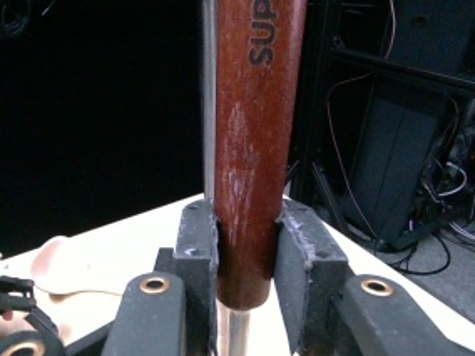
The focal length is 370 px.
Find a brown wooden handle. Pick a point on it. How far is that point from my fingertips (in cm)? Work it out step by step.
Where the fingertips would meet: pixel (237, 221), depth: about 11.2 cm
Brown wooden handle: pixel (260, 24), depth: about 6.8 cm
Ahead = object depth - fingertip depth = 6.8 - 11.2 = -4.4 cm
Right of the fingertips: about 0.1 cm
Down from the fingertips: about -4.0 cm
Straight-line distance = sqrt(ahead^2 + right^2 + down^2) = sqrt((-4.4)^2 + 0.1^2 + (-4.0)^2) = 5.9 cm
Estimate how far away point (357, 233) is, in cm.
156.9
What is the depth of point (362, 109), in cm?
133.5
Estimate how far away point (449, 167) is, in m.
1.482
